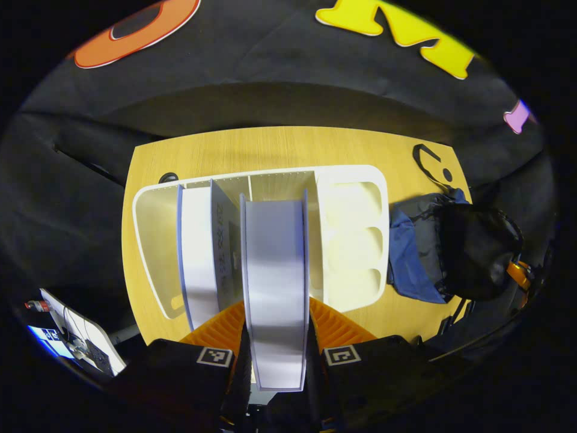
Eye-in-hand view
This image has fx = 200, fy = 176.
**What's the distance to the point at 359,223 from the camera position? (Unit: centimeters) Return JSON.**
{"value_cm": 23.4}

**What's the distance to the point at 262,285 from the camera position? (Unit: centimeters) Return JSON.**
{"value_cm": 10.4}

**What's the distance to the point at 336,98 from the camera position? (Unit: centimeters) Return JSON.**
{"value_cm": 32.9}

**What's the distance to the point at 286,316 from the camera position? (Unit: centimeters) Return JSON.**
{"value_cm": 10.2}

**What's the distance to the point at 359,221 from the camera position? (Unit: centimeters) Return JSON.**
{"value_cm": 23.5}

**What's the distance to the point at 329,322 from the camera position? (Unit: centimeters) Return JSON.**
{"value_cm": 10.0}

